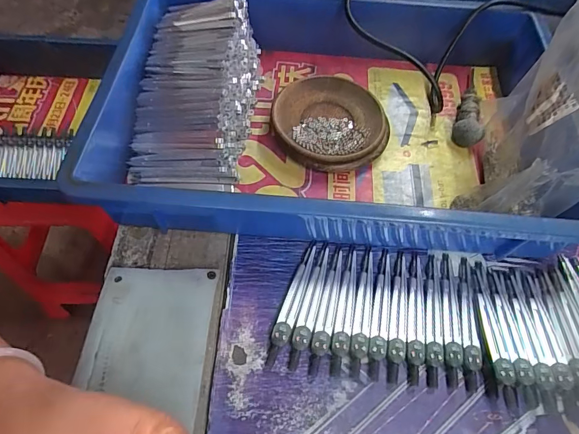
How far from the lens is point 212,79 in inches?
14.12

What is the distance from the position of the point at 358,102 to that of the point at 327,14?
0.374 ft

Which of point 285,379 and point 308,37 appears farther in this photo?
point 308,37

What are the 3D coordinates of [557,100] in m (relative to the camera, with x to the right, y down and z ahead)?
(0.219, -0.096, 0.316)

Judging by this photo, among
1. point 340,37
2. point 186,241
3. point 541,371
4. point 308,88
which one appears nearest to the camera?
point 541,371

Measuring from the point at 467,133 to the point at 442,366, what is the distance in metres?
0.23

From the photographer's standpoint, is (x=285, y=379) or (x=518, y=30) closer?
(x=285, y=379)

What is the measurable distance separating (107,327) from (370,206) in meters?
0.23

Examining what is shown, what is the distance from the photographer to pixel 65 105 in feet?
2.11

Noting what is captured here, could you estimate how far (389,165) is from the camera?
39.9 centimetres

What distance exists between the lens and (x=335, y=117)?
40.7cm

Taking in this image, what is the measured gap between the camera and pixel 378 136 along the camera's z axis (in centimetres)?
38.2

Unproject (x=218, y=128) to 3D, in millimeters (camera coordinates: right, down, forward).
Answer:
(-64, -80, 349)

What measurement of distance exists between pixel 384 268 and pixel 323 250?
0.06 m

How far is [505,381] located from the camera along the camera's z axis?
0.29 metres

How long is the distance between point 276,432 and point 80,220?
471 mm

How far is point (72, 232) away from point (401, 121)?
89.8 centimetres

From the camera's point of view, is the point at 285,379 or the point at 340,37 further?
the point at 340,37

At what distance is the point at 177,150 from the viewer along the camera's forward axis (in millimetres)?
357

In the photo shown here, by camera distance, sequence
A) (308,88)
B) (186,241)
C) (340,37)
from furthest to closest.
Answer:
1. (340,37)
2. (308,88)
3. (186,241)

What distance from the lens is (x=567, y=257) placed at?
13.88 inches

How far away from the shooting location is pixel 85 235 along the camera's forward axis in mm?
999

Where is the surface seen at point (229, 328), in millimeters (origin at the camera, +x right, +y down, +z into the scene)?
(-49, 91, 315)
